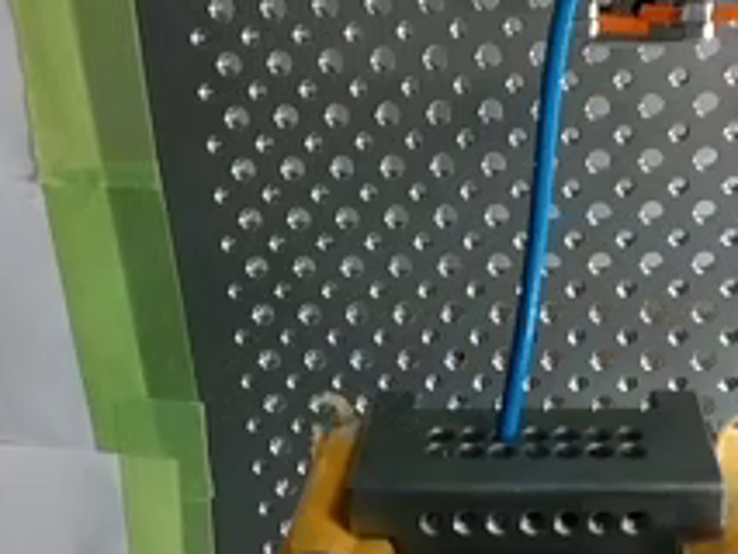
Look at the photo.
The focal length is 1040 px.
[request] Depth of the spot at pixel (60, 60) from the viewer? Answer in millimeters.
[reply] The spot at pixel (60, 60) sits about 431 millimeters away.
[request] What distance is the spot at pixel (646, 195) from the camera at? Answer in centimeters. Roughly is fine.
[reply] Somewhere near 39 centimeters.
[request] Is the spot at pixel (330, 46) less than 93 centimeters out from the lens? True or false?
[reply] True
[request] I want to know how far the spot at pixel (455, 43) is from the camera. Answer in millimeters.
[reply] It's roughly 389 millimeters from the lens.
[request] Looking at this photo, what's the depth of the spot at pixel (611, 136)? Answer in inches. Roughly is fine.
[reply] 15 inches, roughly.
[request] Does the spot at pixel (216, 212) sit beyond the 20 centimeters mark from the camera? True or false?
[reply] True
